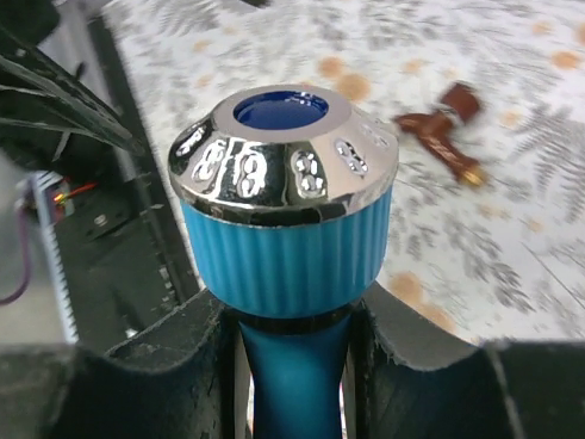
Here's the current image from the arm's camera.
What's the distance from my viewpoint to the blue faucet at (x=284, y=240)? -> 8.1 cm
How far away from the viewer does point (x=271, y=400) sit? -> 11.1 cm
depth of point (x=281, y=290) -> 8.8 cm
